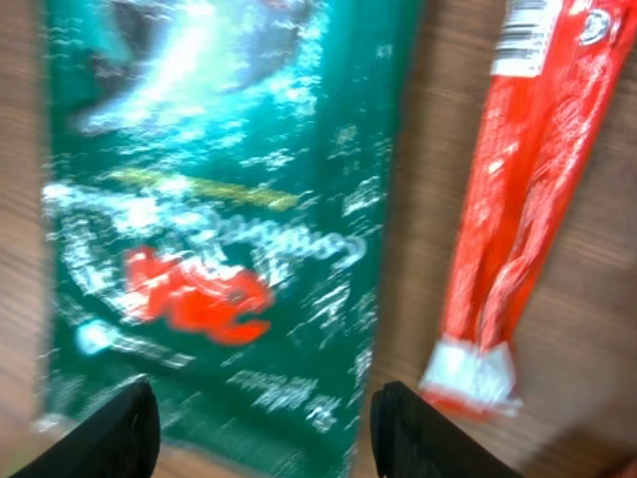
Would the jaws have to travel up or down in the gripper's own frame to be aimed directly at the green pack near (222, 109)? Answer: Up
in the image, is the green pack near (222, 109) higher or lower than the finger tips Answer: Higher
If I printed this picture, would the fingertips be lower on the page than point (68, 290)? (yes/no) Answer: Yes
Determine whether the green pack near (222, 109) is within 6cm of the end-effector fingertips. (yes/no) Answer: No
